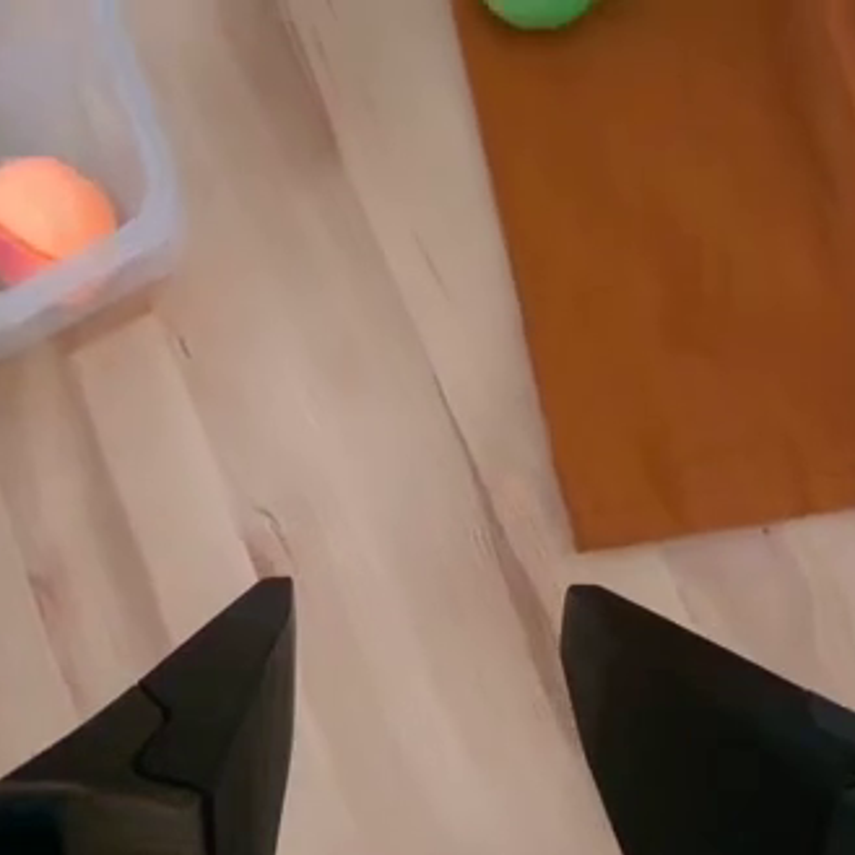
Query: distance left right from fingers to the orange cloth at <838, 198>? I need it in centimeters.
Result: 15.7 centimeters right, approximately.
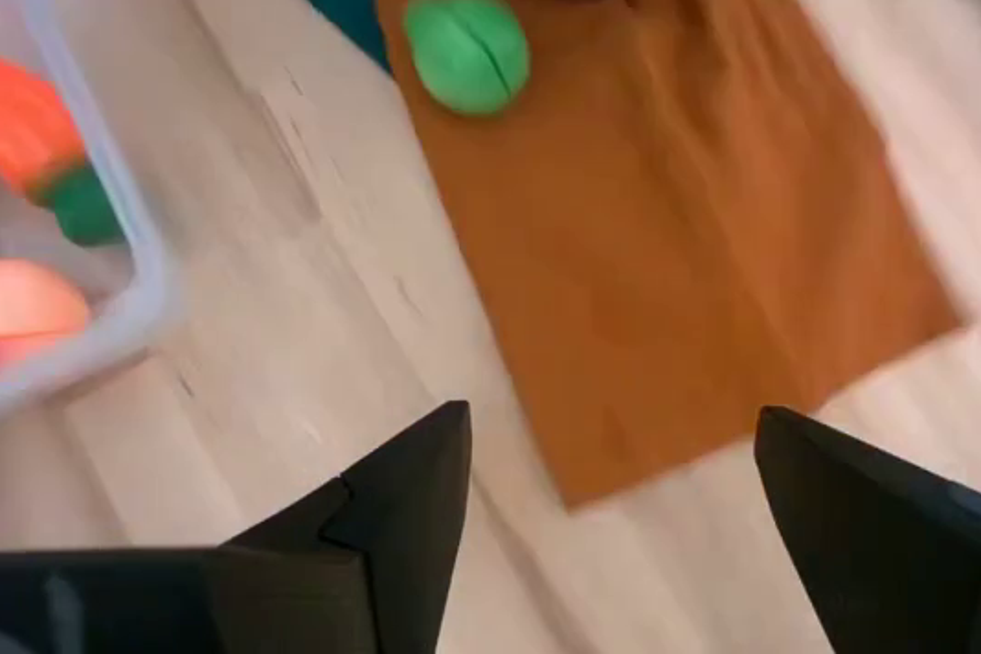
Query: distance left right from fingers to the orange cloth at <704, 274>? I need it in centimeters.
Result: 6.3 centimeters right, approximately.
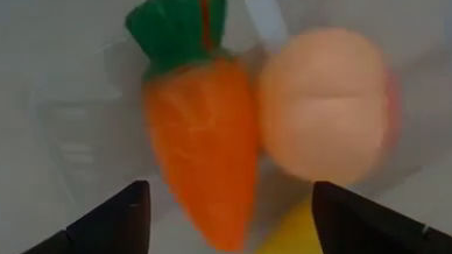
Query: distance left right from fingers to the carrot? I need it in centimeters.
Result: 1.0 centimeters left, approximately.
